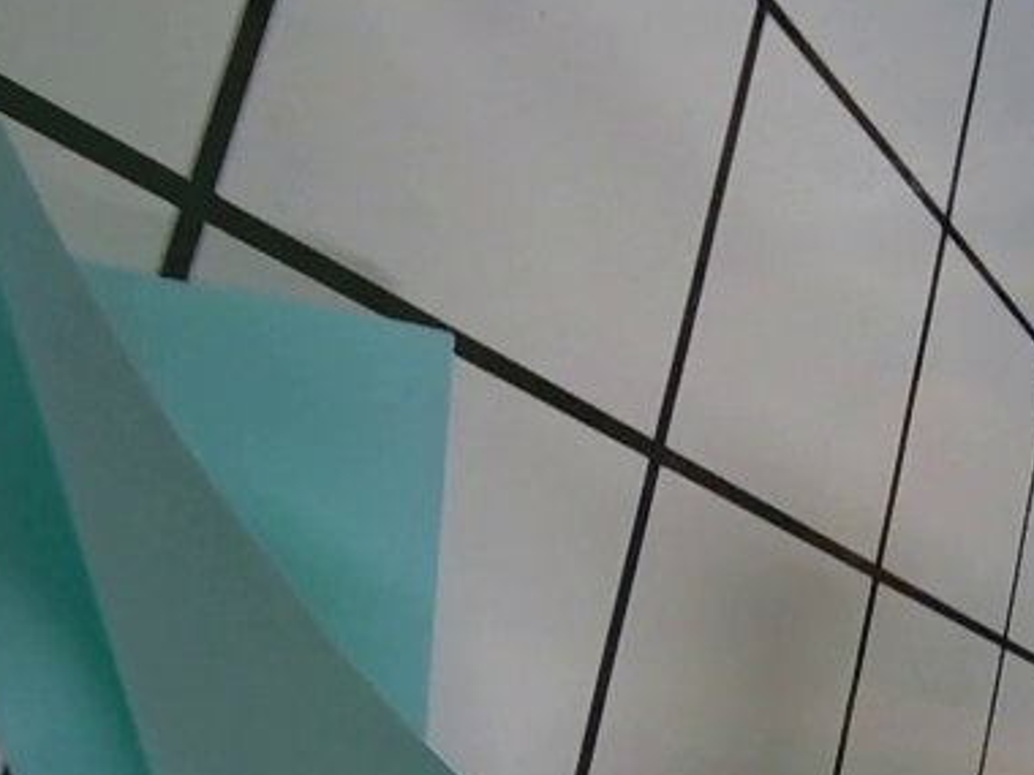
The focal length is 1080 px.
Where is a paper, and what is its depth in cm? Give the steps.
Position in the image: (221, 458)
Endpoints: (8, 761), (432, 570)
Span in pixels = √((432 − 8)² + (761 − 570)²) = 465 px
Physical span ≈ 6.4 cm
Depth = focal length × physical span / span in pixels = 1080 × 6.4 / 465 = 14.9 cm
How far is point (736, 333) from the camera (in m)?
0.226
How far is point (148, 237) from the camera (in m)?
0.130
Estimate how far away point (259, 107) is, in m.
0.140
